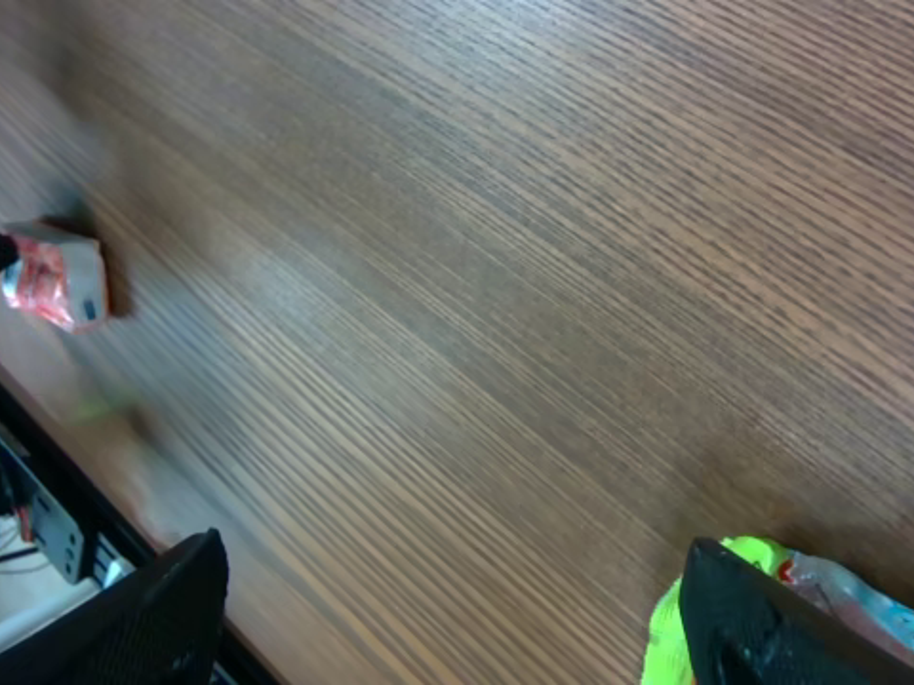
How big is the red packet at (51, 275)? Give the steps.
Real span ~ 5.9 cm
Endpoints: (5, 268), (107, 284)
Span in pixels = sqrt((107 - 5)**2 + (284 - 268)**2) = 103 px
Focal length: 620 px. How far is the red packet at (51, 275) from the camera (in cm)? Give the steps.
Distance from the camera = focal length * real span / span in pixels = 620 * 5.9 / 103 = 35.5 cm
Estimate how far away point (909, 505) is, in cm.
18.0
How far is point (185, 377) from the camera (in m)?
0.345
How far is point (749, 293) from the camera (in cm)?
18.7
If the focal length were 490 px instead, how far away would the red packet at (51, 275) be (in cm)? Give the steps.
Distance from the camera = focal length * real span / span in pixels = 490 * 5.9 / 103 = 28.1 cm
